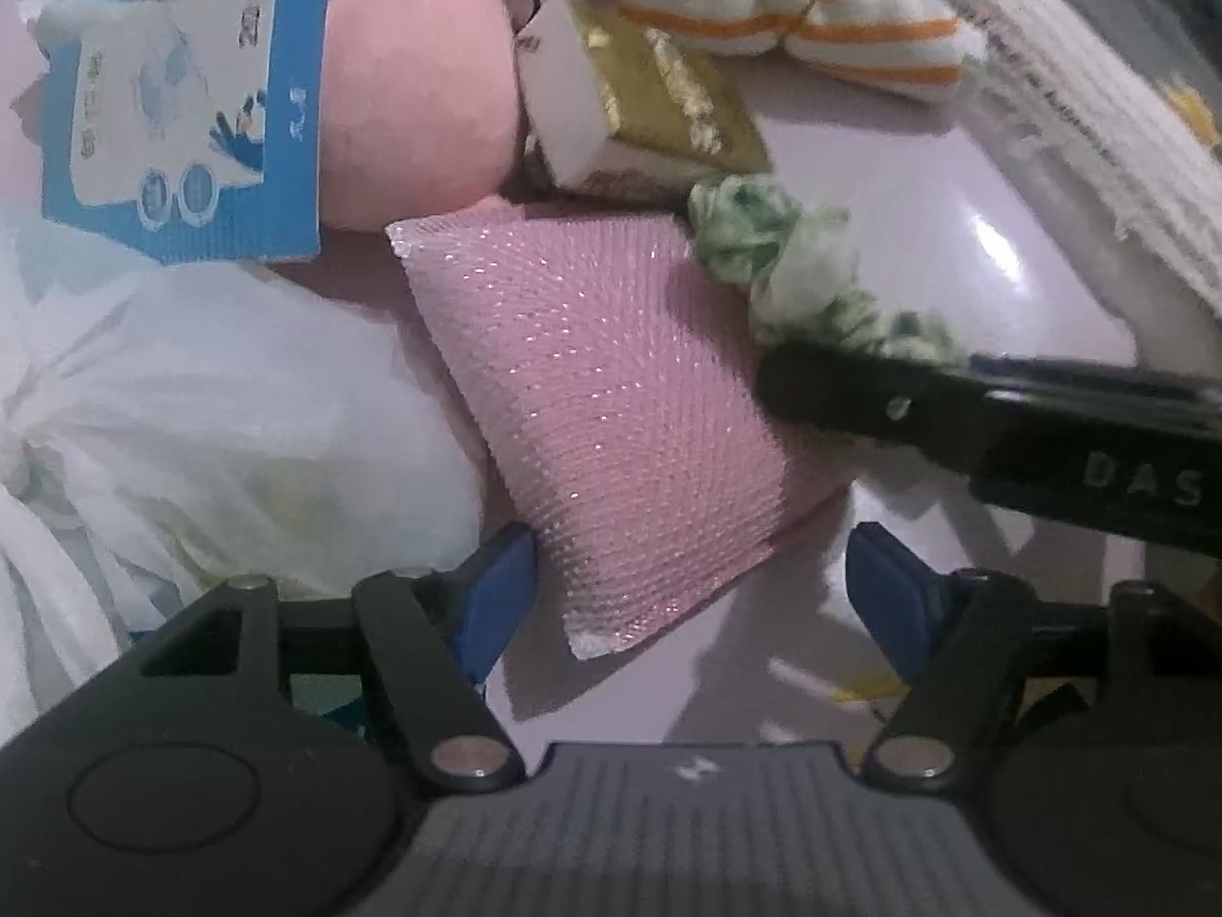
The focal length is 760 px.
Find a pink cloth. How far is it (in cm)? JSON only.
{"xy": [599, 362], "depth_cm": 17.2}
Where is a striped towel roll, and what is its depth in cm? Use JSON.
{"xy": [874, 21], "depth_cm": 23.1}
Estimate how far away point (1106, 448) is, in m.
0.109
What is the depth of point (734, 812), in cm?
5.4
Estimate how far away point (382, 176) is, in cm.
17.7
